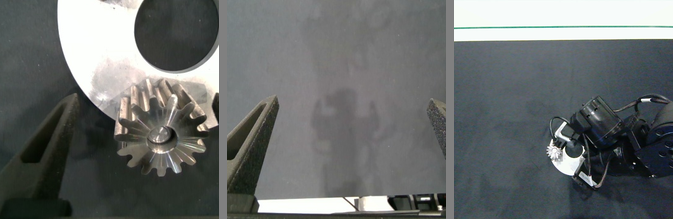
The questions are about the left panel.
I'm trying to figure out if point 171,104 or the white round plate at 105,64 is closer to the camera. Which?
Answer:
point 171,104
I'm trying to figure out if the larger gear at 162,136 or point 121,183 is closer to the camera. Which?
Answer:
larger gear at 162,136
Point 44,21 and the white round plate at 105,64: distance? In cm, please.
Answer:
4.4
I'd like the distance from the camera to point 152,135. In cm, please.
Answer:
11.1
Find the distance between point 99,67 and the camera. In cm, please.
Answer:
12.6
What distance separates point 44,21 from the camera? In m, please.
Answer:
0.125
